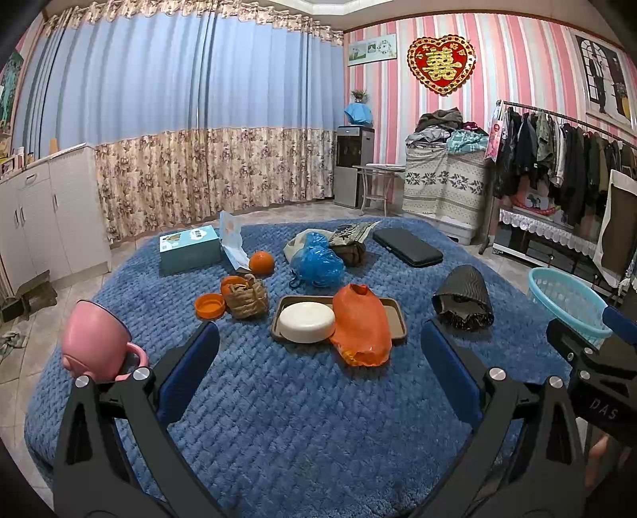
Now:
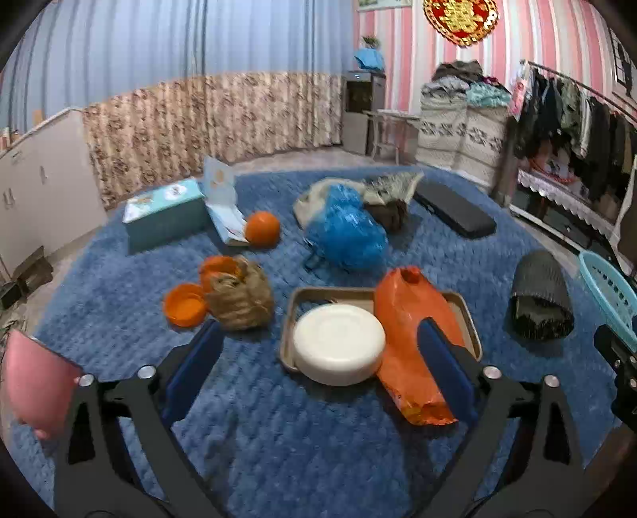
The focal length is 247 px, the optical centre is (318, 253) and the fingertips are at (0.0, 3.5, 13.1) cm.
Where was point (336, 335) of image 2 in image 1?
[304, 315]
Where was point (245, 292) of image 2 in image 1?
[251, 293]
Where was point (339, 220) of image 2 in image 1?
[311, 254]
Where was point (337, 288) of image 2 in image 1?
[309, 296]
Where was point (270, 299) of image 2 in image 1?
[266, 298]
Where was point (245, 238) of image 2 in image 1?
[249, 269]
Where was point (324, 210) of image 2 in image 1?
[302, 249]
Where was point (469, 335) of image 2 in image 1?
[400, 323]
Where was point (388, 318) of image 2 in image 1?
[339, 310]
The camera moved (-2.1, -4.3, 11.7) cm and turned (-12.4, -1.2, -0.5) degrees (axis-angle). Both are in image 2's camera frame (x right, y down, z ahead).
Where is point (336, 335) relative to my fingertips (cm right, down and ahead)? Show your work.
Match in image 1: (304, 315)
Lens distortion: small
Corrected for the turn = (304, 315) rotated by (12.4, 1.2, 0.5) degrees = (309, 260)
Disparity in y = 260 - 335 = -75 px
Pixels from centre = 260 - 253 = 7 px
Depth = (focal length * move down - pixels from centre * move ahead) / disparity = (247 * (-4.3) - 7 * 11.7) / (-75) = (-1062.1 - 81.9) / (-75) = -1144 / (-75) = 15.3 cm
Right of the camera ≈ 1.2 cm
Down from the camera ≈ 5.3 cm
From the fingertips = (right, down, depth) - fingertips = (1.2, 5.3, 15.3) - (0.0, 3.5, 13.1) = (1.2, 1.8, 2.2) cm
Between the fingers? no
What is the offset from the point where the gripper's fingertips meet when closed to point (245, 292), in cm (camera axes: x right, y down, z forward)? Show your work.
Match in image 1: (251, 293)
Lens distortion: small
Corrected for the turn = (251, 293) rotated by (12.4, 1.2, 0.5) degrees = (257, 239)
Disparity in y = 239 - 292 = -53 px
Pixels from centre = 239 - 253 = -14 px
Depth = (focal length * move down - pixels from centre * move ahead) / disparity = (247 * (-4.3) - (-14) * 11.7) / (-53) = (-1062.1 - (-163.8)) / (-53) = -898.3 / (-53) = 16.9 cm
Right of the camera ≈ -5.2 cm
Down from the camera ≈ 2.8 cm
From the fingertips = (right, down, depth) - fingertips = (-5.2, 2.8, 16.9) - (0.0, 3.5, 13.1) = (-5.2, -0.7, 3.8) cm
Between the fingers? no
